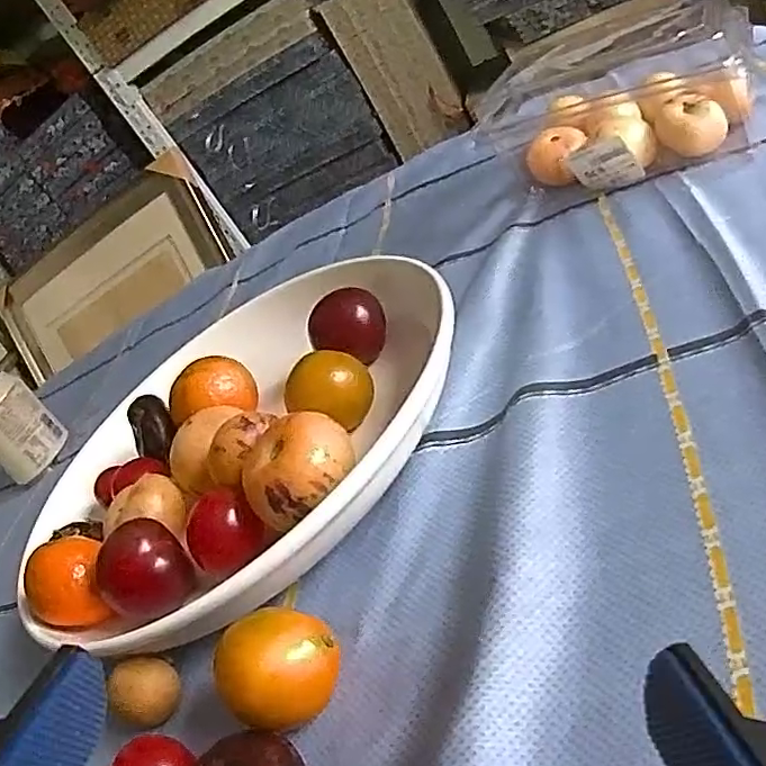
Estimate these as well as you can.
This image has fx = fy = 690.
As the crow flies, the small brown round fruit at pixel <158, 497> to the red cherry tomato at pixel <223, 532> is 57 mm.
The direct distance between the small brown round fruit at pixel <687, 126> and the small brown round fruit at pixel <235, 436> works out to 287 mm.
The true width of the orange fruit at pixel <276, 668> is 37 mm.
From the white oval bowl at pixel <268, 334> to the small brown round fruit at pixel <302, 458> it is 187 mm.
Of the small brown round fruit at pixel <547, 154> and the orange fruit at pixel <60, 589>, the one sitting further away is the small brown round fruit.
